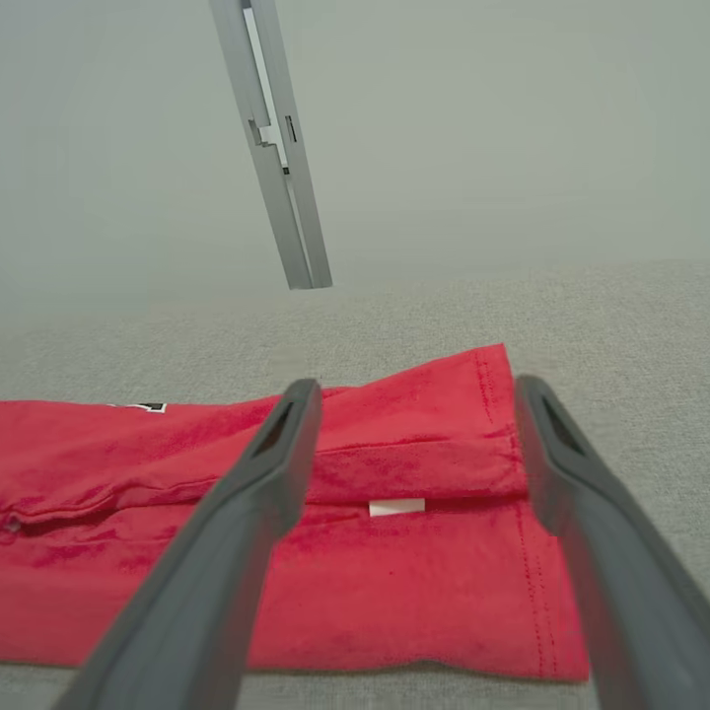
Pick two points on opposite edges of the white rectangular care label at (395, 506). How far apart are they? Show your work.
True size ≈ 2.6 cm
Endpoints: (369, 509), (424, 504)
Apparent size = √((424 - 369)² + (509 - 504)²) = 55 px
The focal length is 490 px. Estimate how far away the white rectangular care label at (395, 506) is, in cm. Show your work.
Depth = focal length × true size / apparent size = 490 × 2.6 / 55 = 23.2 cm
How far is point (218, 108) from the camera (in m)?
0.687
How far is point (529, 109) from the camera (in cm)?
66.3
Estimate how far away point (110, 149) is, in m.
0.726
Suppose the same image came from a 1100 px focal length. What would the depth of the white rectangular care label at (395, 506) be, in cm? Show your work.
Depth = focal length × true size / apparent size = 1100 × 2.6 / 55 = 52.0 cm
